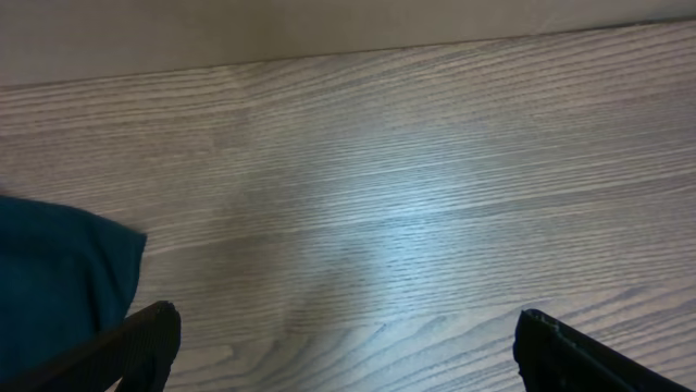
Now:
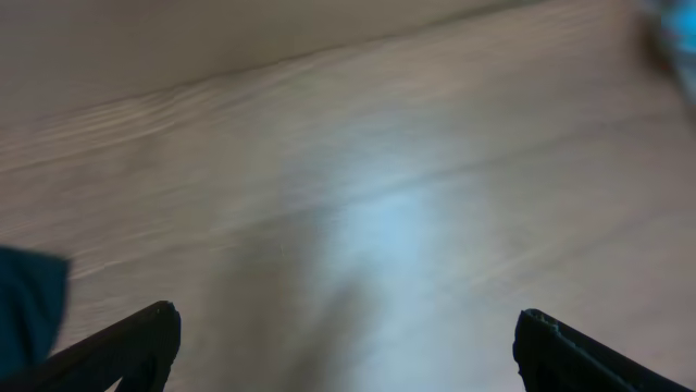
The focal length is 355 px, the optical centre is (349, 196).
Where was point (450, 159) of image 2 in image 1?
[568, 183]
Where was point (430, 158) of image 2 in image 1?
[546, 179]
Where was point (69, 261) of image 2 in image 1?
[145, 236]
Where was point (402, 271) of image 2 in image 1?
[503, 299]
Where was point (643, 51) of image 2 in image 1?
out of view
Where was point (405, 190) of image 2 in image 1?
[515, 210]
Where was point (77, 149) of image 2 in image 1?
[164, 114]
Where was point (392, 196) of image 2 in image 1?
[500, 215]
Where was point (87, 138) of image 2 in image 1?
[176, 103]
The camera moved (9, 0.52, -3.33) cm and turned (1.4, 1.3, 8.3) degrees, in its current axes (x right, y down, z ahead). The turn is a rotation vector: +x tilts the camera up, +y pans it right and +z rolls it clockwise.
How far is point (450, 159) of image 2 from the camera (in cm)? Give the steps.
In image 1: (568, 183)
Lens distortion: small
Without the rotation = (568, 183) rotated by (-1.4, -1.3, -8.3) degrees = (553, 161)
Disparity in x = 553 - 450 = 103 px
Pixels from centre = 553 - 349 = 204 px
Depth = (focal length * move right - pixels from centre * move ahead) / disparity = (355 * 9 - 204 * (-3.33)) / 103 = (3195 - (-679.32)) / 103 = 3874.32 / 103 = 37.6 cm
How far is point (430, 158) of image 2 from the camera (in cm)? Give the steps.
In image 1: (546, 179)
Lens distortion: small
Without the rotation = (546, 179) rotated by (-1.4, -1.3, -8.3) degrees = (531, 161)
Disparity in x = 531 - 430 = 101 px
Pixels from centre = 531 - 349 = 182 px
Depth = (focal length * move right - pixels from centre * move ahead) / disparity = (355 * 9 - 182 * (-3.33)) / 101 = (3195 - (-606.06)) / 101 = 3801.06 / 101 = 37.6 cm
